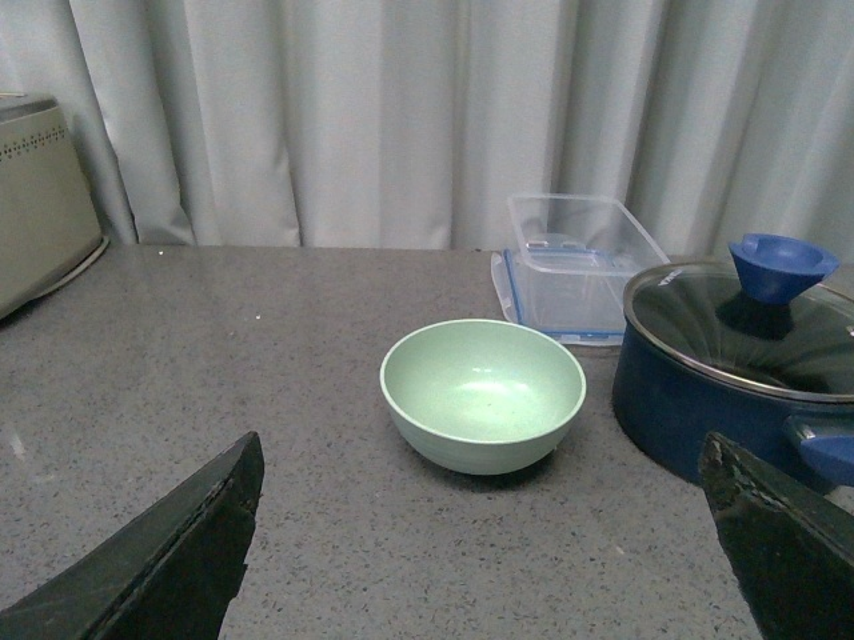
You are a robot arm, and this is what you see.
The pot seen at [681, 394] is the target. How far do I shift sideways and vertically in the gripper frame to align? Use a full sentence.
It's 15.0 cm to the right and 13.2 cm down in the gripper's frame.
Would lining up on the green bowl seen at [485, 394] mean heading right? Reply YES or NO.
YES
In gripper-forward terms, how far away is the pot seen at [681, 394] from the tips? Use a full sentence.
The remaining forward travel before the fingers are even with the pot seen at [681, 394] is 19.0 cm.
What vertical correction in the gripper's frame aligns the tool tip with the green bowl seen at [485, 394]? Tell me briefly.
The gripper should go 18.5 cm down.
